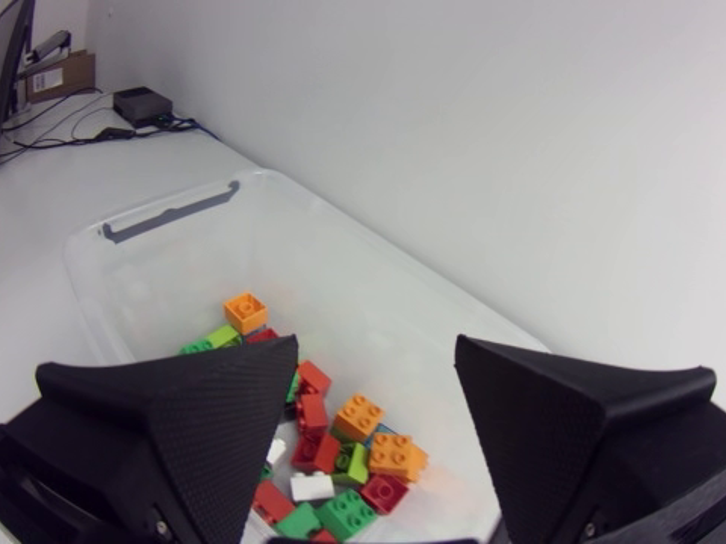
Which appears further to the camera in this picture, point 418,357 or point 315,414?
point 315,414

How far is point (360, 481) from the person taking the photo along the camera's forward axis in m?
0.237

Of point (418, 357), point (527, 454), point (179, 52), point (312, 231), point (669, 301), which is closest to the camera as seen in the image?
point (527, 454)

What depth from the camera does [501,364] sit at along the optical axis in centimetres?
8.0

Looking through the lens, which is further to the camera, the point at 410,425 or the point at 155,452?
the point at 410,425

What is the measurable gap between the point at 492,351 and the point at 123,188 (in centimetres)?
64.3

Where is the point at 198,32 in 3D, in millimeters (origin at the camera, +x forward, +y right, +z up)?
(627, -418, 583)

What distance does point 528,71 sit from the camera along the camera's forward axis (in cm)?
32.7

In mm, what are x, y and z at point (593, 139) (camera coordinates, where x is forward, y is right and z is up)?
(316, 270, 153)

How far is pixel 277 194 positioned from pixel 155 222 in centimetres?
10.4

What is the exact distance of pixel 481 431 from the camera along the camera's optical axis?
8.9cm

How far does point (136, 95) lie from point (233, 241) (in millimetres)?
844

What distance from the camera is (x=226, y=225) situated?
274 millimetres

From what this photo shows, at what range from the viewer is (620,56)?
9.73 inches

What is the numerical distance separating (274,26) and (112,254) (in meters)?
0.543

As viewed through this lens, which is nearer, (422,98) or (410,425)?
(410,425)

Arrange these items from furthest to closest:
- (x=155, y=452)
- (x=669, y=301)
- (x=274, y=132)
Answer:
(x=274, y=132) → (x=669, y=301) → (x=155, y=452)

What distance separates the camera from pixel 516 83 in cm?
34.3

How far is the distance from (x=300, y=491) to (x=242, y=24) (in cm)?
77.4

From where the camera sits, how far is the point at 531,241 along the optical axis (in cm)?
42.2

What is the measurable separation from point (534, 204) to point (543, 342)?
215mm

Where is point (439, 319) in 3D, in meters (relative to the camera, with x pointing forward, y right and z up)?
(0.223, 0.050, -0.032)

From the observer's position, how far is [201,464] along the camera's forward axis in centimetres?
5.2
